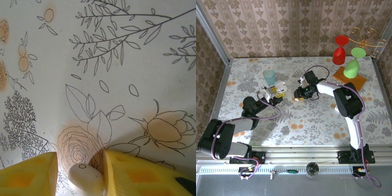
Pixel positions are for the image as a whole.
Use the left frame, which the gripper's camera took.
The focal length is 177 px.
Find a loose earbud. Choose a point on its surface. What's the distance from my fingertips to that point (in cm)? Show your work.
Where the fingertips would meet: pixel (81, 159), depth ≈ 9.3 cm
Loose earbud: pixel (85, 180), depth ≈ 9.1 cm
Forward = object depth − fingertip depth = 9.1 − 9.3 = -0.2 cm
Right of the fingertips ≈ 0.2 cm
Down from the fingertips ≈ 1.0 cm
Straight-line distance = √(forward² + right² + down²) = √((-0.2)² + 0.2² + 1.0²) = 1.0 cm
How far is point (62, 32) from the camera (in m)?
0.103
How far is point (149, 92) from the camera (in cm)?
7.5
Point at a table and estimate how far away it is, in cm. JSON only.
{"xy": [127, 52], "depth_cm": 7.9}
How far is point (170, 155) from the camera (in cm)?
7.3
